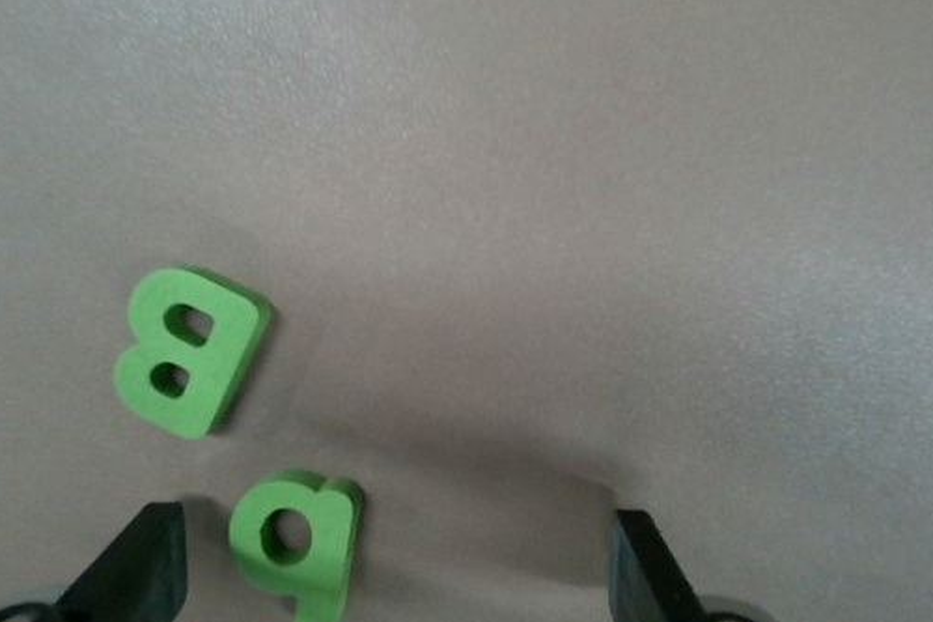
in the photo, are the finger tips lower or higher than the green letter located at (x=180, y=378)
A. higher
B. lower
B

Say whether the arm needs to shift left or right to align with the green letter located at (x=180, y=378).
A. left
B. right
A

